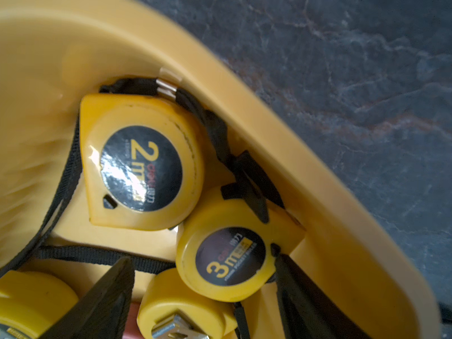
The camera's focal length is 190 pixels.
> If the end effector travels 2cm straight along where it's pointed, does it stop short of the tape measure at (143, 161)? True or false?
False
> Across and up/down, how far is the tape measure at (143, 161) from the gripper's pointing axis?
It's 2.5cm left and 5.5cm up in the gripper's frame.
